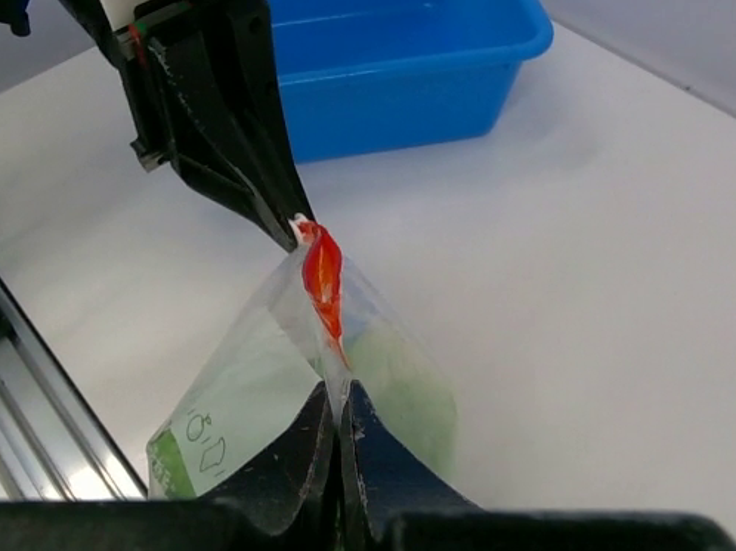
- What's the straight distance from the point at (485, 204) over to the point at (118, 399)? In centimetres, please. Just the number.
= 39.1
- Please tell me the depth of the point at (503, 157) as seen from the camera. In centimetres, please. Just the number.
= 63.1
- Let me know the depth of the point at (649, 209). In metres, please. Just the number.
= 0.589
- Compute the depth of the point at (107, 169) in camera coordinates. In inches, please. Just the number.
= 24.7
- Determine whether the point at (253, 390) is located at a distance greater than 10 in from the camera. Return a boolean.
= false
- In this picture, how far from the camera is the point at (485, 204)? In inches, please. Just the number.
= 23.4
